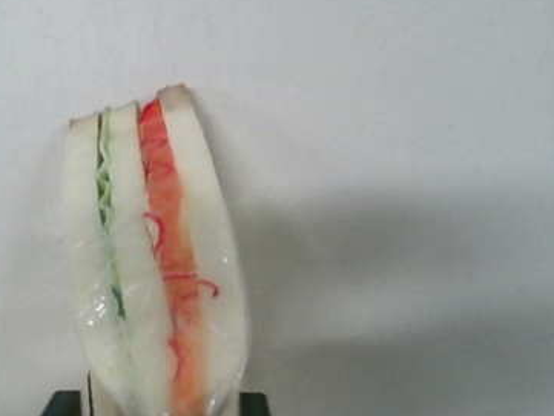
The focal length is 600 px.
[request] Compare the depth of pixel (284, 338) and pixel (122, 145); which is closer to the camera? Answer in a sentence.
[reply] In the comparison between pixel (284, 338) and pixel (122, 145), the closer to the camera is pixel (122, 145).
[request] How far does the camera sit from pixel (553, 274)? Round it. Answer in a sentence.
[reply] Pixel (553, 274) lies at roughly 25 cm from the camera.
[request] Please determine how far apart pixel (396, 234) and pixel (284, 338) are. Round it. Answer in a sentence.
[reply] A string stretched from pixel (396, 234) to pixel (284, 338) would measure 6 cm.
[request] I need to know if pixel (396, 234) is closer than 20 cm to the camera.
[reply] no
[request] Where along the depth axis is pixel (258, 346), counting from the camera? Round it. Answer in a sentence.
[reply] Looking through the camera, pixel (258, 346) is about 24 cm away.
